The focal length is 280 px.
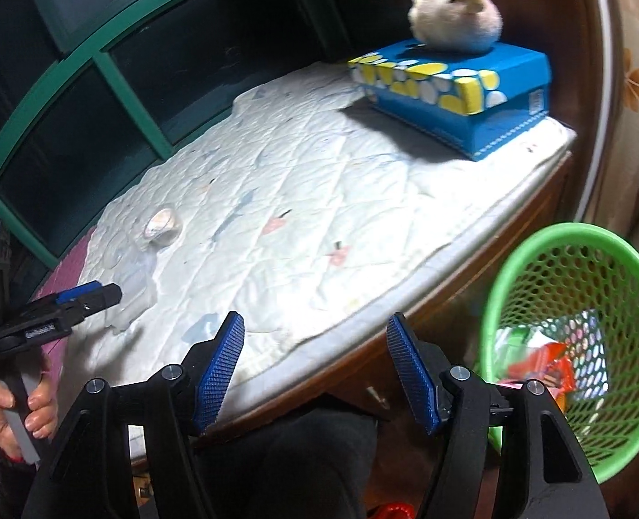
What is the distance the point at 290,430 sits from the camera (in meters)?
0.285

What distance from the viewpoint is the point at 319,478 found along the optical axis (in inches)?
8.95

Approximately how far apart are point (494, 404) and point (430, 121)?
0.274 meters

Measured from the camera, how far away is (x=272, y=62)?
0.671 m

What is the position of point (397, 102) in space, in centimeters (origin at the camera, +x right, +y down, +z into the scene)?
(9.5, -18.6, 28.6)

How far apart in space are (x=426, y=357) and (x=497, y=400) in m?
0.031

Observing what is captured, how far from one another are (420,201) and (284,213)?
0.144 meters

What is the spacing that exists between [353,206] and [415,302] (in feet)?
0.363

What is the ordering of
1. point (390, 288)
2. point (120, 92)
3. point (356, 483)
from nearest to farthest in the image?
point (390, 288), point (356, 483), point (120, 92)

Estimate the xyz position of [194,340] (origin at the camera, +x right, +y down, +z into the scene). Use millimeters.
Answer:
(-115, 76, 233)

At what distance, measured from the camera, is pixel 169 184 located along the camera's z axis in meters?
0.529

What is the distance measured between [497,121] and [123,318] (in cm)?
49.6

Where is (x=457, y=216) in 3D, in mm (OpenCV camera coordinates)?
(114, -35, 208)

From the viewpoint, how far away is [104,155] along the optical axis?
1.983 ft

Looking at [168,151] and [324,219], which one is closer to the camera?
[324,219]

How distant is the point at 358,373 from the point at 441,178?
0.201 meters

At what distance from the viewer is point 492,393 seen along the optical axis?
0.073 metres

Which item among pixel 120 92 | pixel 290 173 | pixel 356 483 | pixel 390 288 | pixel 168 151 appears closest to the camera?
pixel 390 288

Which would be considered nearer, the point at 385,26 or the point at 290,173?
the point at 290,173

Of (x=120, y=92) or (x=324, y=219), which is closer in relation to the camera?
(x=324, y=219)

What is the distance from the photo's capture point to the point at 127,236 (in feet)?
1.513

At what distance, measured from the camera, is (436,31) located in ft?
0.631

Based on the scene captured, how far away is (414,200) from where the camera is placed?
0.770 ft
